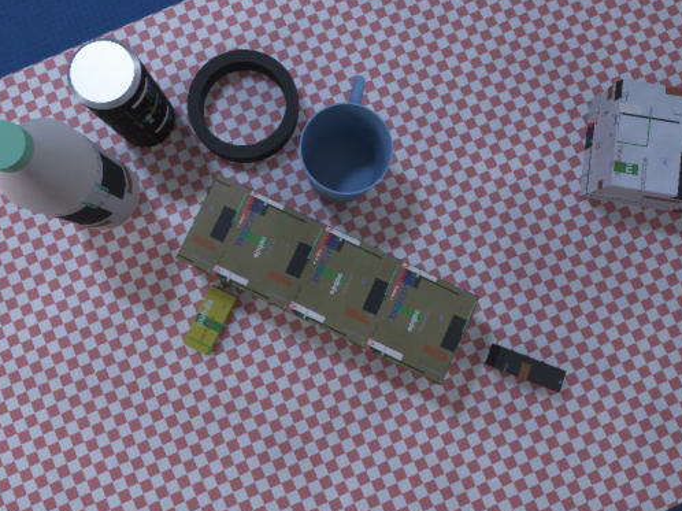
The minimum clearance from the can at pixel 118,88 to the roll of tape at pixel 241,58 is 14 millimetres.
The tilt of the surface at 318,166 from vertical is 90°.
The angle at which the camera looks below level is 86°.
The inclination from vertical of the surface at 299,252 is 90°.
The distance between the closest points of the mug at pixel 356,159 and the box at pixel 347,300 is 23 millimetres.
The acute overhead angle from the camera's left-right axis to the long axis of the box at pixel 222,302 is 65°.
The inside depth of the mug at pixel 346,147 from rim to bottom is 86 millimetres.
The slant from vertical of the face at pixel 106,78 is 90°.
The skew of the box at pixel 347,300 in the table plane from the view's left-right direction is 25°.
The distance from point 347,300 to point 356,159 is 143 millimetres.
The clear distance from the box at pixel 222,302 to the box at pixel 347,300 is 10 millimetres.
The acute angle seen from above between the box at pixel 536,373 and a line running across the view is 21°.
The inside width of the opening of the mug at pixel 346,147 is 70 millimetres.
